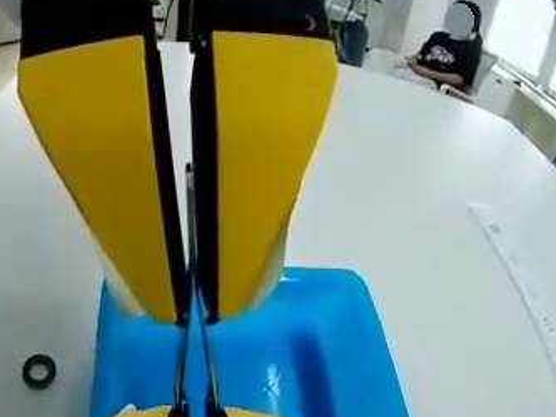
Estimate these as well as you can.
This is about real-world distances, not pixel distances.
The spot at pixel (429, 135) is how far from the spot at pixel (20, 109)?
Around 56.5 cm
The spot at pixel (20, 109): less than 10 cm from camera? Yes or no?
No
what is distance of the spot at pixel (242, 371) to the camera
Around 16.7 cm
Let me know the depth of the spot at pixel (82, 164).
Around 4.6 cm
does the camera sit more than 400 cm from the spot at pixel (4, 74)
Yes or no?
No
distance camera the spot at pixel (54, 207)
Around 22.2 cm
